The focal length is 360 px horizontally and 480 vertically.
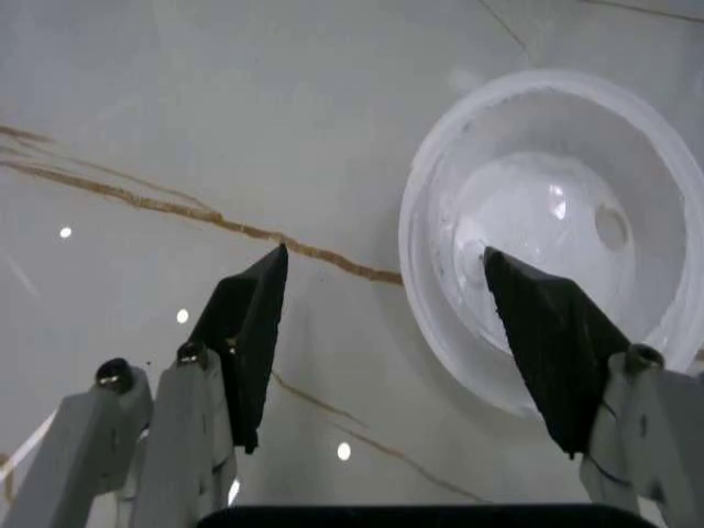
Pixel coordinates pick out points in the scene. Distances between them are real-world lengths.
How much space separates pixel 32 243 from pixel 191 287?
0.245ft

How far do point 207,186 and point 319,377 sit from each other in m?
0.095

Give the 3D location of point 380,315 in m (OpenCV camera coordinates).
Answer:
(0.012, 0.013, 0.135)

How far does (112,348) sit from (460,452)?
122mm

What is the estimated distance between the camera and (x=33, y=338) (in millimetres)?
128

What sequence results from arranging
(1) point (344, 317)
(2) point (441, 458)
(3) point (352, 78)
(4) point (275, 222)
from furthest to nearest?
(3) point (352, 78) → (4) point (275, 222) → (1) point (344, 317) → (2) point (441, 458)

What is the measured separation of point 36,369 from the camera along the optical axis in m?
0.122

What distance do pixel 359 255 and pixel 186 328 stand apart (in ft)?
0.230

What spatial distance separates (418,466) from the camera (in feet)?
0.354

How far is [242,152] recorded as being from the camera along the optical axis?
0.184 metres

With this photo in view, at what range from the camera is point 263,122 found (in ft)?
0.648

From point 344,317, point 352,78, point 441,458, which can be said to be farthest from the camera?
point 352,78

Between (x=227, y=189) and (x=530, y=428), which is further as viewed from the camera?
(x=227, y=189)

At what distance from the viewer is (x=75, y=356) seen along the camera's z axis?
12.4 cm

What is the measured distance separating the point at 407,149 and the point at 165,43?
181 mm

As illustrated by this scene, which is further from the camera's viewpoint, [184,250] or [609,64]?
[609,64]

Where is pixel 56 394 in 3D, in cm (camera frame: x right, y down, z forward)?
(-9.7, 3.1, 11.7)

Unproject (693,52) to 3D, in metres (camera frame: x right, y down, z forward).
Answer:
(0.250, -0.117, 0.255)

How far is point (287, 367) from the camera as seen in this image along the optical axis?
4.87 inches

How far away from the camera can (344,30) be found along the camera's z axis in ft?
0.851

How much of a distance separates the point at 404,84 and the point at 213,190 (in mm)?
127

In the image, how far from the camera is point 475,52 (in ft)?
0.807

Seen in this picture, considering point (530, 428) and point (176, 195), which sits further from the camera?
point (176, 195)
